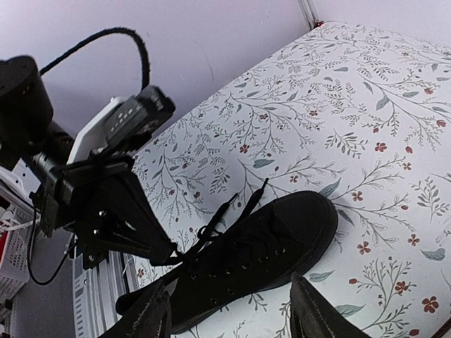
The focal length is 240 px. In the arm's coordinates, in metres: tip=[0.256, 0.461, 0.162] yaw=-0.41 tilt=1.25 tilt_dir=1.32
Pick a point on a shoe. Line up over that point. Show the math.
Shoe: at (280, 239)
Where the gripper would land: (300, 321)
Offset right in the image: about 0.002 m
Offset up in the image: about 0.073 m
Image right, in the arm's axes = (cos(yaw), sin(yaw)) = (cos(-0.41), sin(-0.41)) = (0.917, -0.399)
Image up, in the arm's axes = (-sin(yaw), cos(yaw)) = (0.399, 0.917)
Move = offset right * image right + offset up * image up = 0.002 * (0.917, -0.399) + 0.073 * (0.399, 0.917) = (0.031, 0.066) m
Goal = tip + move = (0.256, 0.461) + (0.031, 0.066) = (0.287, 0.527) m
Length of the move = sqrt(0.031^2 + 0.066^2) = 0.073 m
Lined up already (within 0.02 m)? 0.073 >= 0.02, so no
